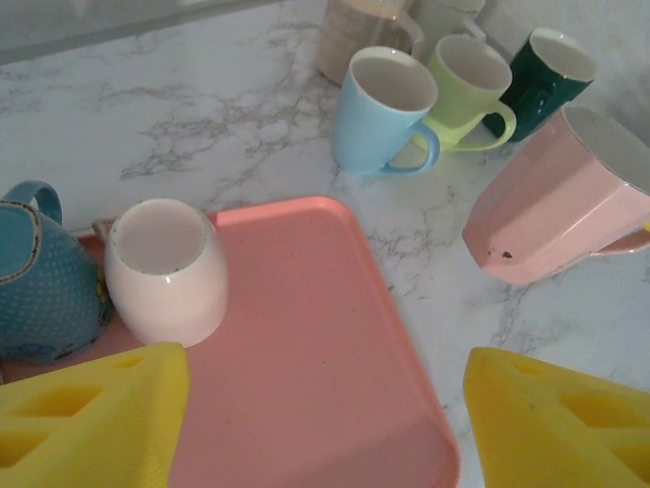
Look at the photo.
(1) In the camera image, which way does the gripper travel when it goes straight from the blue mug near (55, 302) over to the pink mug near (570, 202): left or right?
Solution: right
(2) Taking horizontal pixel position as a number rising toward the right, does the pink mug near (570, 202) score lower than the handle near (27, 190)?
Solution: no
